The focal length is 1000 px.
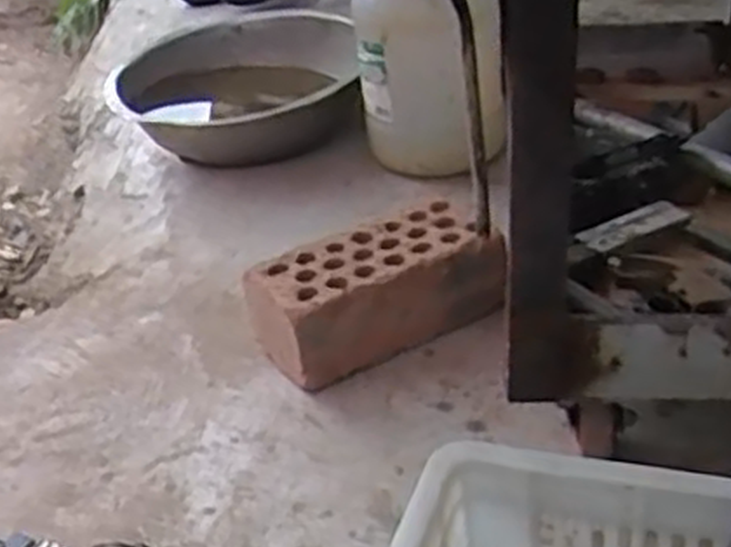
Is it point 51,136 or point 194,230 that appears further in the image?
point 51,136

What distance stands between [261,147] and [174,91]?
0.313 metres

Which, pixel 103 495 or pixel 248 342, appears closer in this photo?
pixel 103 495

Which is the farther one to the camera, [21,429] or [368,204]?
[368,204]

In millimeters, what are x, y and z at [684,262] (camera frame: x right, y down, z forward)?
(272, -10, 844)

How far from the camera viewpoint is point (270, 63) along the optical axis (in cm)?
153.9

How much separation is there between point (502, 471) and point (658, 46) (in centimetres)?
91.5

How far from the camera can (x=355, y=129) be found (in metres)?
1.357

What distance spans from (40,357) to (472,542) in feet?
2.260

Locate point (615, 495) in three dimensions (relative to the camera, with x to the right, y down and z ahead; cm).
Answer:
(11.7, 10.4, 46.5)

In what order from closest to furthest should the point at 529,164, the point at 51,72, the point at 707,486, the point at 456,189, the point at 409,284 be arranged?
the point at 707,486 → the point at 529,164 → the point at 409,284 → the point at 456,189 → the point at 51,72

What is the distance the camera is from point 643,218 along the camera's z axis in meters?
0.906

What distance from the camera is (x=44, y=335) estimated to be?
111.2cm

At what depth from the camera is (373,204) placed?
123.9 cm

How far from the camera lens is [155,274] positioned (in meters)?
1.174

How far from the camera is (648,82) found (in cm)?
125.7

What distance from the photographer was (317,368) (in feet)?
2.964

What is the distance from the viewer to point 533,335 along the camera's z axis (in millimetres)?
695

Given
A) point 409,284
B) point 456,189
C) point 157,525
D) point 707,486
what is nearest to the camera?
point 707,486

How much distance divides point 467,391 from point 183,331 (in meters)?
0.318

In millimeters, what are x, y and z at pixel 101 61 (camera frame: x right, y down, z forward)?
(-504, -404, 1922)

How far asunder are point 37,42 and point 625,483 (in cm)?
241.4

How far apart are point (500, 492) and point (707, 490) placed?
0.098 m
